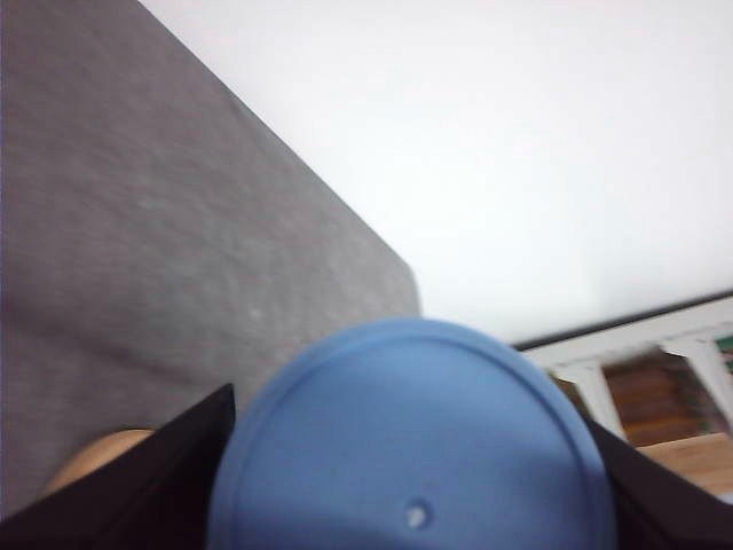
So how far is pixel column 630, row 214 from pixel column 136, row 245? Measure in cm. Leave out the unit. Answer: 94.2
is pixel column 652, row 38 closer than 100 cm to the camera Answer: yes
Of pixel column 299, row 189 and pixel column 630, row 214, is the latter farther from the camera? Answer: yes
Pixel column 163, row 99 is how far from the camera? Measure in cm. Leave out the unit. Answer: 51.2
